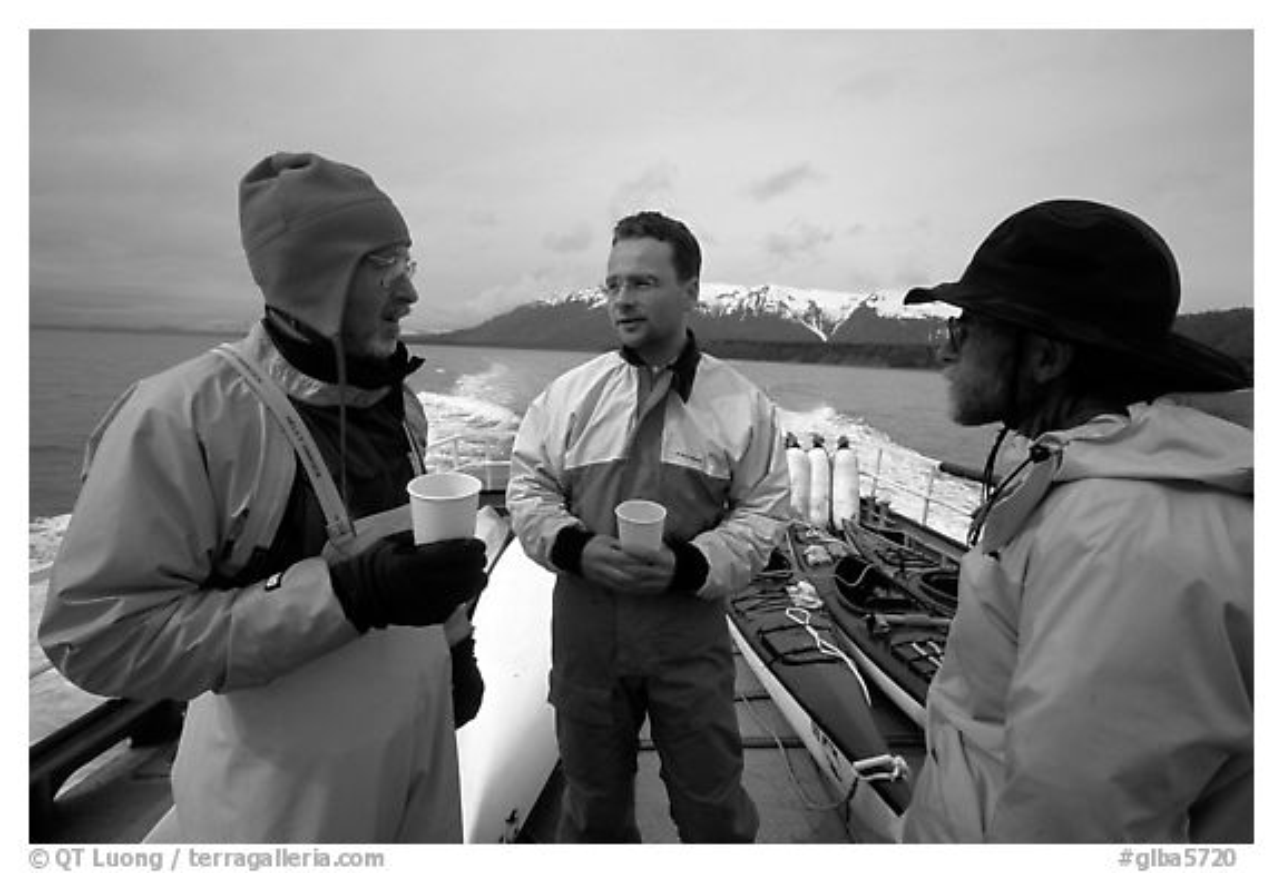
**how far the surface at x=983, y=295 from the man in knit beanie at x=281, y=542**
Approx. 0.931 metres.

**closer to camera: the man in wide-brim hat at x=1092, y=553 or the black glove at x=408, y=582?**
The man in wide-brim hat.

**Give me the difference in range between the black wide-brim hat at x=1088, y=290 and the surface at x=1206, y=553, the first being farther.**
Approx. 0.125 metres.

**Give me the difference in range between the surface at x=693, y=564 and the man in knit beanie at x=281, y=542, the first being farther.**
Approx. 0.422 metres.

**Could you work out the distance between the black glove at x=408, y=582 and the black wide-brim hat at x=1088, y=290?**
Approx. 0.870 metres.

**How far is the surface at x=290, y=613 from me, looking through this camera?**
Approx. 0.831 metres.

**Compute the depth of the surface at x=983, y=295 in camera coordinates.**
Approx. 0.876 metres.

